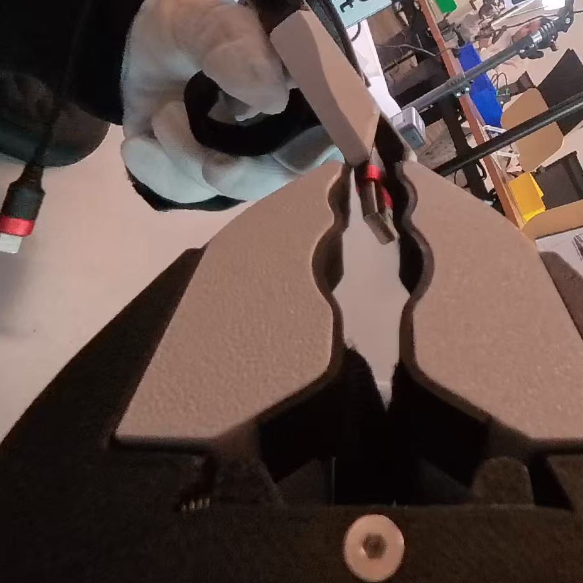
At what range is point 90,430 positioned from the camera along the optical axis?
0.074m

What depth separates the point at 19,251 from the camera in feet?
0.878

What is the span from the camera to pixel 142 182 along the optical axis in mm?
219

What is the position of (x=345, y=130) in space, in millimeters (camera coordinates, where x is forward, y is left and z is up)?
(129, -15, 44)

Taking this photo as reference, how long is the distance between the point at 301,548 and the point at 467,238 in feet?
0.201

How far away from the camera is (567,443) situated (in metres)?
0.063

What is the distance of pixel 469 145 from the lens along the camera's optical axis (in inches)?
83.82

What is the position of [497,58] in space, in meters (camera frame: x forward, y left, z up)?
(0.878, -0.406, 0.462)

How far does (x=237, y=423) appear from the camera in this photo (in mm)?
72

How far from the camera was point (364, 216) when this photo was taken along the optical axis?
0.130 metres

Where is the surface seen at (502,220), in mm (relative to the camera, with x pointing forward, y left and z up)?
(98, -44, 15)

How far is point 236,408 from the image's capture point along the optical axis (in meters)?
0.073

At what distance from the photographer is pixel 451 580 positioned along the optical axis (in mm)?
52
